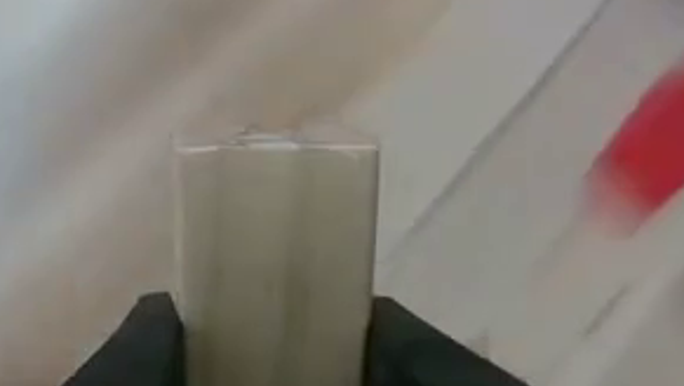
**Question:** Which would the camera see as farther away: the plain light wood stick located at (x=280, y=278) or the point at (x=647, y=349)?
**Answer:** point at (x=647, y=349)

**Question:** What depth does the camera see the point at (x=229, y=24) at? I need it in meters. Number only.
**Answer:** 0.248

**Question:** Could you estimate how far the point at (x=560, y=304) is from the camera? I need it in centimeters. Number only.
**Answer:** 29.3

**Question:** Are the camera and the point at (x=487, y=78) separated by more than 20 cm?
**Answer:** yep

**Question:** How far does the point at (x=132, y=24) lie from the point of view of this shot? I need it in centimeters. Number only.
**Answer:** 23.3

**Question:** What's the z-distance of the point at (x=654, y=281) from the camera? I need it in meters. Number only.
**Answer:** 0.314

